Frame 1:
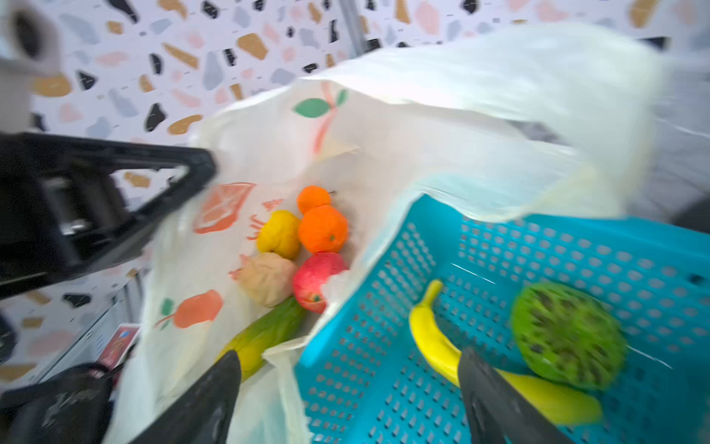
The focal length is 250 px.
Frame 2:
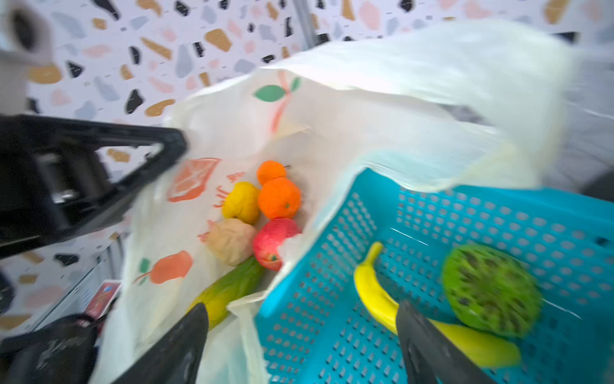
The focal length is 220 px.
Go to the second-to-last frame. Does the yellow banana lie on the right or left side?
Right
